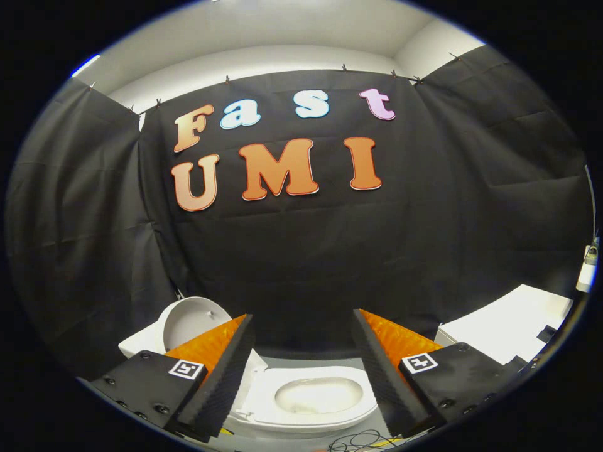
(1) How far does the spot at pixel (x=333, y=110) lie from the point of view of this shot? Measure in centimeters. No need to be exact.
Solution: 104 cm
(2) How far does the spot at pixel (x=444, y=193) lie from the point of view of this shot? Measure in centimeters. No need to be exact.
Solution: 98 cm
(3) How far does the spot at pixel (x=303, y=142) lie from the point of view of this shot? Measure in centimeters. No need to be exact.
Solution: 103 cm
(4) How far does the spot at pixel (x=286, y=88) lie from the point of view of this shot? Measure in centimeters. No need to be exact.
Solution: 106 cm
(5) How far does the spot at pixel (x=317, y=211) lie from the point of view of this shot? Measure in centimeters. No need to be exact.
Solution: 103 cm
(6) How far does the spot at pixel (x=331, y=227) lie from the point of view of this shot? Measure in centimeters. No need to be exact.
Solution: 103 cm
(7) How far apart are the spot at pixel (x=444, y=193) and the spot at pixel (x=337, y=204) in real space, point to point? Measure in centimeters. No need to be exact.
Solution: 66 cm
